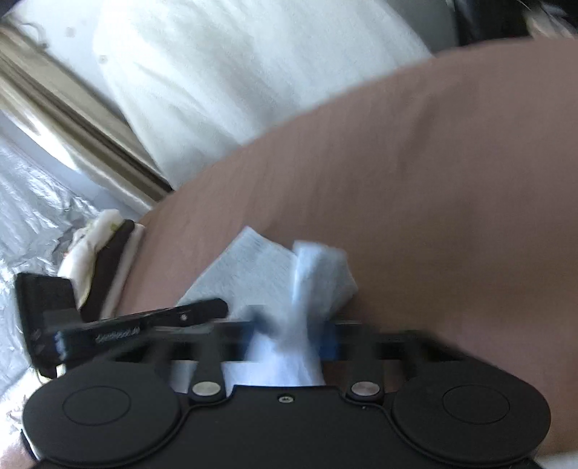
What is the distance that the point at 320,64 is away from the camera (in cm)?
46.6

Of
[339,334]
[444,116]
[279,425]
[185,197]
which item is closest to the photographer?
[279,425]

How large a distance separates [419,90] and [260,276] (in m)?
0.215

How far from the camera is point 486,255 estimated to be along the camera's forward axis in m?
0.106

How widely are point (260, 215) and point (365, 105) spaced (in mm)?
152

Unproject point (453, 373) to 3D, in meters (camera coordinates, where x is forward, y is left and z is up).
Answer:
(0.056, -0.045, -0.033)

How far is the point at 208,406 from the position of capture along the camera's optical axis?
52 mm

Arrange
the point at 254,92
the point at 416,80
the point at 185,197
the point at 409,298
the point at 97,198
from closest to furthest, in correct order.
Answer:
the point at 409,298 < the point at 416,80 < the point at 185,197 < the point at 254,92 < the point at 97,198

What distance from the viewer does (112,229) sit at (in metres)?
0.483

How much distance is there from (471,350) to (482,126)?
14.8cm

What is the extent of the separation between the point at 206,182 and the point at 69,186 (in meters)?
1.063

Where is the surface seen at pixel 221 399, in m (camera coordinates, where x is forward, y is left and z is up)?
(0.055, 0.015, -0.035)

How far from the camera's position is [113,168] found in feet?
3.312

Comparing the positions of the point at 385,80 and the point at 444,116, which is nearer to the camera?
the point at 444,116

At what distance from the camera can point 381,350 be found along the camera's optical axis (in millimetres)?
81

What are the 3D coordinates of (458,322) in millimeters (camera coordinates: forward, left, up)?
(102, -80, -33)

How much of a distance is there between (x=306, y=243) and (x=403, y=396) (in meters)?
0.144

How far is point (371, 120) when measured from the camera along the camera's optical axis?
0.212 metres

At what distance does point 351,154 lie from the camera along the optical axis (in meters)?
0.207

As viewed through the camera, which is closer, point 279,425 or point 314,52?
point 279,425

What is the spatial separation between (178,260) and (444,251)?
293 mm

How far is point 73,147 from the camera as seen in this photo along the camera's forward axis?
85.7cm

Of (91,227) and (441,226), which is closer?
(441,226)
